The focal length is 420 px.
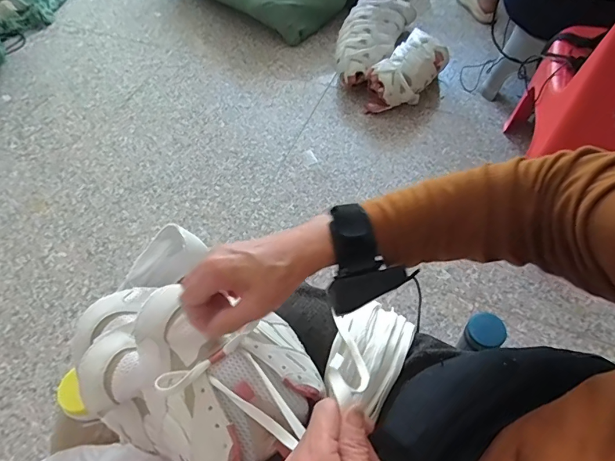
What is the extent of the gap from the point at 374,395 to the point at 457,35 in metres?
1.468

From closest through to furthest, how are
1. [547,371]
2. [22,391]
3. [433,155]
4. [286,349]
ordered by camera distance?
1. [547,371]
2. [286,349]
3. [22,391]
4. [433,155]

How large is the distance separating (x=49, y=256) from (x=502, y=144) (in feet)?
4.049

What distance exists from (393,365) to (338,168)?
0.786 m

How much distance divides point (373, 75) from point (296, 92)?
0.270 metres

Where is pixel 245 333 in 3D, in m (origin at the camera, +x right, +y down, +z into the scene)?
(-0.061, 0.105, 0.430)

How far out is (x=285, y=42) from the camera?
147.0cm

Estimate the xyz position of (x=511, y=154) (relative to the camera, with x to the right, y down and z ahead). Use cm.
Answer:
(57.2, -21.3, 113.1)

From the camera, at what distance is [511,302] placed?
914mm

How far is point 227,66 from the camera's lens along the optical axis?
4.745ft

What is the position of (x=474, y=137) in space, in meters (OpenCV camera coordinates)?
(0.486, -0.269, 1.184)

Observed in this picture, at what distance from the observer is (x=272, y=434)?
1.261ft

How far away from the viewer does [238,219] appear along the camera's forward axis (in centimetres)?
111.5

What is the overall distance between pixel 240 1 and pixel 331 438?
1505mm

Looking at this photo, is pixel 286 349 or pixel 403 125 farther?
pixel 403 125

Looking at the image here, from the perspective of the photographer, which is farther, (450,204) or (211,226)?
(211,226)

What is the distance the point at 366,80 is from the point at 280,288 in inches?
40.99

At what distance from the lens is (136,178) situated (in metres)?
1.210

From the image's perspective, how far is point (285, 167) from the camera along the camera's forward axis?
1197mm

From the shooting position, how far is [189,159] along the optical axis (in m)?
1.235

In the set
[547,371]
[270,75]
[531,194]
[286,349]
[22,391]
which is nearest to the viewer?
[531,194]

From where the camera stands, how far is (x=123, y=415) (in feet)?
1.460

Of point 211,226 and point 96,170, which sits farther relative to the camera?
point 96,170
